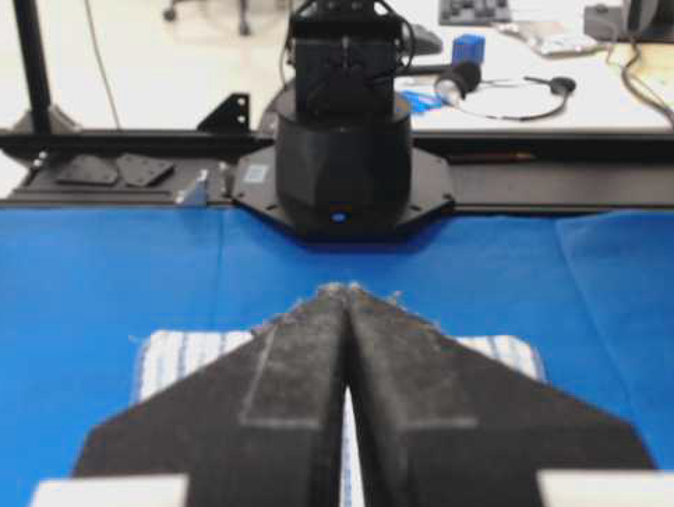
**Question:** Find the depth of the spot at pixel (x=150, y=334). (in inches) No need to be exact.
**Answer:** ~26 in

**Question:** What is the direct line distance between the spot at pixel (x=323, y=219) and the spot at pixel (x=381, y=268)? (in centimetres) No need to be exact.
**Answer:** ~7 cm

